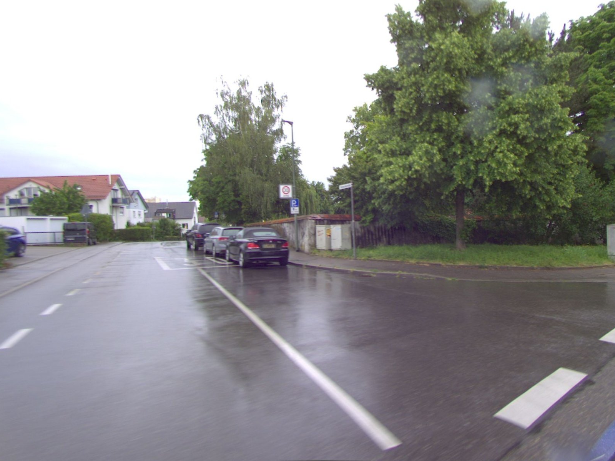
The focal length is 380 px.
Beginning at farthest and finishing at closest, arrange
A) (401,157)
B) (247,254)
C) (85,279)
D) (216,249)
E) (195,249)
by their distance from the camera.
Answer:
(195,249) → (216,249) → (247,254) → (401,157) → (85,279)

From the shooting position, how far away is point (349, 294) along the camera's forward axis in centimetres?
1564

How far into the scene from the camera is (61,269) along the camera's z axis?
1338 cm

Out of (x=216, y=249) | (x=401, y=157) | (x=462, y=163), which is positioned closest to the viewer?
(x=462, y=163)

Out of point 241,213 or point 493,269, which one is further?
point 241,213

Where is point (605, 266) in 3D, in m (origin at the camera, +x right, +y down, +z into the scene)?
(10.26, 1.17, 12.66)

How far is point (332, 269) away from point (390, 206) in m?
4.88

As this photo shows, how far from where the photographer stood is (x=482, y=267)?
40.1 feet

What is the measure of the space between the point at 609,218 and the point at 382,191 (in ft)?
35.7

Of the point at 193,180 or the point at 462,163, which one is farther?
the point at 193,180

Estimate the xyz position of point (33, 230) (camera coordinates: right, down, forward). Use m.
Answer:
(-21.46, -0.01, 30.98)

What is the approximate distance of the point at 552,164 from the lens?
42.9ft

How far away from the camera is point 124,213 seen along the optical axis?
221 ft

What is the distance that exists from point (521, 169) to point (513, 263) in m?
2.97

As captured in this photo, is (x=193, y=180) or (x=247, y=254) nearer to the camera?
(x=247, y=254)

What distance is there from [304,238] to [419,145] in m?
7.38

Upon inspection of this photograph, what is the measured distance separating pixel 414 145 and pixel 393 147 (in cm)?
72

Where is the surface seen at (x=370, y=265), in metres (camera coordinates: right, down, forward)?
(2.12, 1.13, 12.70)

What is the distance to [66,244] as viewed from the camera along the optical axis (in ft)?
97.8

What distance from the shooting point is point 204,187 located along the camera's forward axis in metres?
39.8

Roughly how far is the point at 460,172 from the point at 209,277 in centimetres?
812

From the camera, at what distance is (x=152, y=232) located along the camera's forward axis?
7335 cm

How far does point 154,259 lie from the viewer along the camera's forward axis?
57.0 ft
